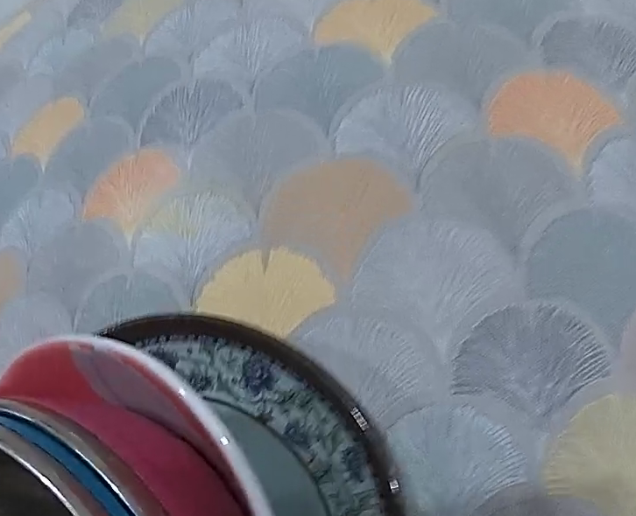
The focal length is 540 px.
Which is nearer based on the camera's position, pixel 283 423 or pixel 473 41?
pixel 283 423

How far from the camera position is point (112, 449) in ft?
0.319

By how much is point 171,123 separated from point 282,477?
178mm

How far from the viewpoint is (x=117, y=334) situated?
193 mm

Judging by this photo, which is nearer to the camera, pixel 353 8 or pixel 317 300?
pixel 317 300

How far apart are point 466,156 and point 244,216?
95 millimetres

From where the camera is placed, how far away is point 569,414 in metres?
0.165

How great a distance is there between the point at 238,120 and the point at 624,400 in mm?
196

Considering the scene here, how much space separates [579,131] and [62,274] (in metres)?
0.244

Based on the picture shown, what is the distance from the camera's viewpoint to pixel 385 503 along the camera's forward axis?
0.148 meters

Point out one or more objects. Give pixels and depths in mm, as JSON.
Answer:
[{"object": "fan-patterned cloth", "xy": [498, 204], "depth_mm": 197}, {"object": "blue-flowered plate", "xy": [305, 431], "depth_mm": 165}, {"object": "table", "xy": [542, 177], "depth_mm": 196}]

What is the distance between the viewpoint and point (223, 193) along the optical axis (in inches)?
9.12

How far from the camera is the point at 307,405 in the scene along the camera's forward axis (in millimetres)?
166

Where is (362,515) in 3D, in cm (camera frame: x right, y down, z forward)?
(1.6, 7.7, 15.0)

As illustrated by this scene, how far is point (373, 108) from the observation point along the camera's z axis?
0.227 m

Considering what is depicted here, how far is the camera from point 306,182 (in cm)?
22.2

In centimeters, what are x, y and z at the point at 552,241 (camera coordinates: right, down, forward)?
(8.7, -1.0, 18.7)

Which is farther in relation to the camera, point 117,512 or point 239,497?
point 239,497
